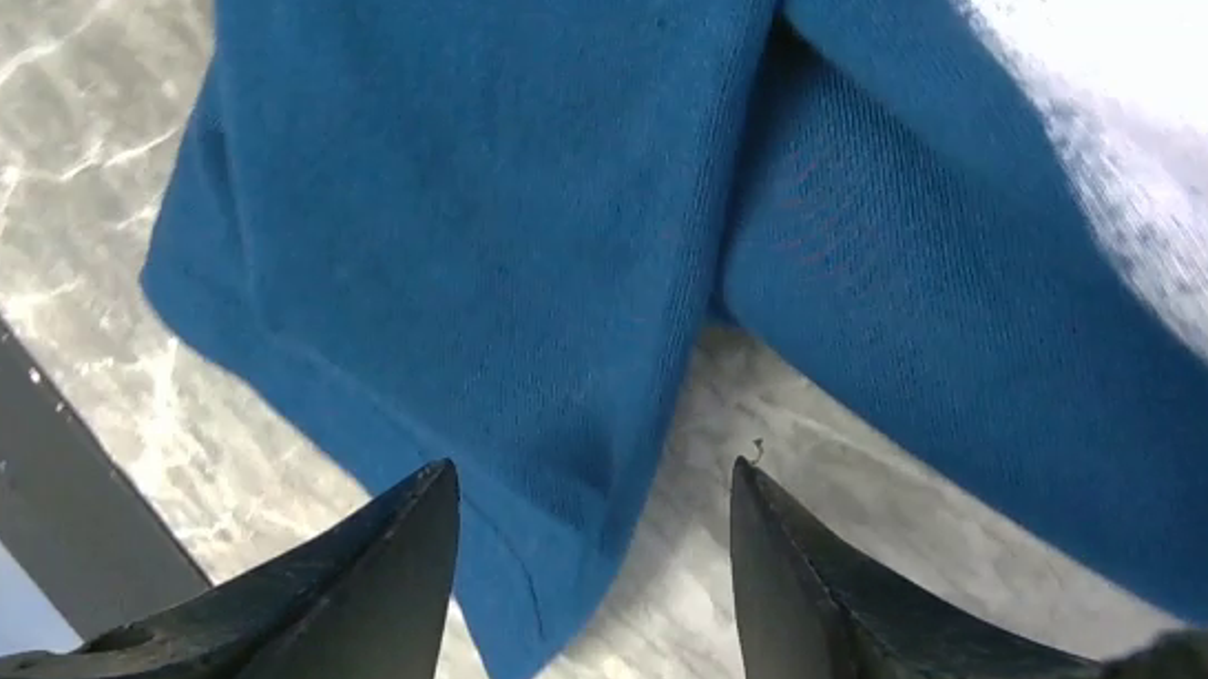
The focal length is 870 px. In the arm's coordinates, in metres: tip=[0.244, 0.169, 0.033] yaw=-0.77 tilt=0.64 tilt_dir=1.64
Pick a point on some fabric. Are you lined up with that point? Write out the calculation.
Fabric: at (921, 113)
Going straight down, the gripper lands at: (604, 470)
Error right in the image ≈ 0.047 m
Error up in the image ≈ 0.065 m
Image right, in the arm's axes = (cos(yaw), sin(yaw)) = (cos(-0.77), sin(-0.77)) = (0.718, -0.696)
Image up, in the arm's axes = (-sin(yaw), cos(yaw)) = (0.696, 0.718)
Move = error right × image right + error up × image up = 0.047 × (0.718, -0.696) + 0.065 × (0.696, 0.718) = (0.079, 0.014) m
New position = tip + move = (0.244, 0.169) + (0.079, 0.014) = (0.323, 0.183) m
Distance to move = √(0.079² + 0.014²) = 0.080 m
Lined up (within 0.02 m)? 0.080 ≥ 0.02, so no
